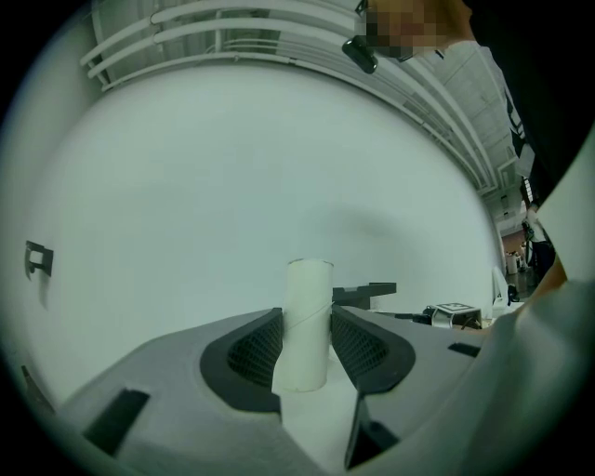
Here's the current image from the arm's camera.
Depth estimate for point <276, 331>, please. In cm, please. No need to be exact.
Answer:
10 centimetres
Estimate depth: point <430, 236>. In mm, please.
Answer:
490 millimetres
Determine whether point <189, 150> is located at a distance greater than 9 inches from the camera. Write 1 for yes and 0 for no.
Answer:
1
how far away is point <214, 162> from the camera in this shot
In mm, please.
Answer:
312 millimetres
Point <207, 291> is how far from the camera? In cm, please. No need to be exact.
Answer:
24 centimetres
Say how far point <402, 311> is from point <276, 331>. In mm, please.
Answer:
454 millimetres
